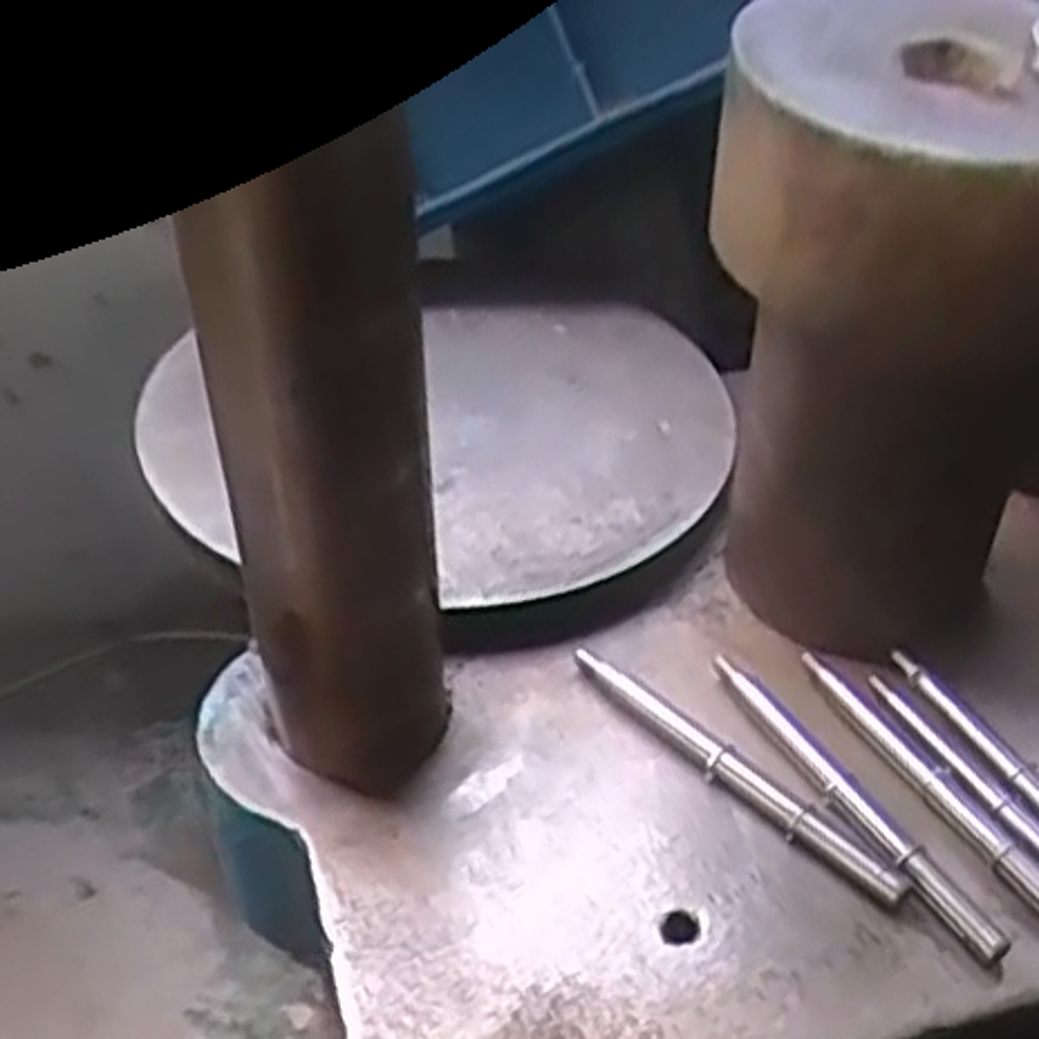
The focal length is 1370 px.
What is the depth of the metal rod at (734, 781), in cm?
52.1
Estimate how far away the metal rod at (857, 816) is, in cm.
51.7
